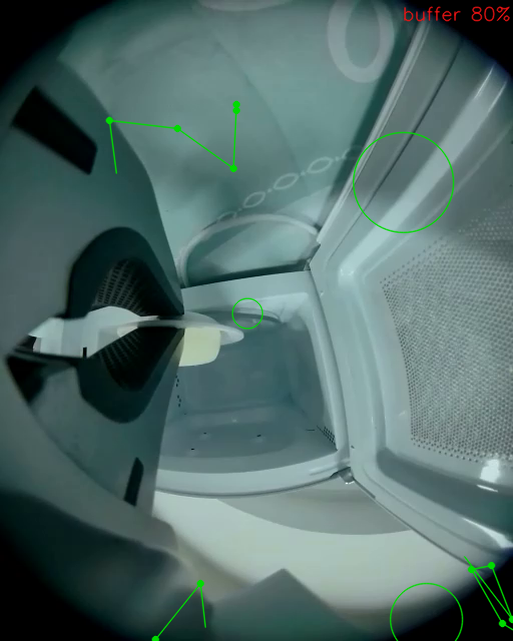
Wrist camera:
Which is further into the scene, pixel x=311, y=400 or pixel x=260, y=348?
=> pixel x=260, y=348
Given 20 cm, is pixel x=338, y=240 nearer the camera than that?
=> yes
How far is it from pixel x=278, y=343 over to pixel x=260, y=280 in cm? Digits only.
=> 25.0
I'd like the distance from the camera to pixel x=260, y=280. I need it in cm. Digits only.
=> 17.4
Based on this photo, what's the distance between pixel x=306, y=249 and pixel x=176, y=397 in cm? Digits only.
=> 41.4
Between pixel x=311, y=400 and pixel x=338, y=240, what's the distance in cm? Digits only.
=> 21.7
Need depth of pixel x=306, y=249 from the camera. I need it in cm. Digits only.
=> 16.4
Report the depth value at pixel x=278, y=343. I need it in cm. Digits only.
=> 39.4
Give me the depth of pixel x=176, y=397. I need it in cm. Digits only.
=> 33.1
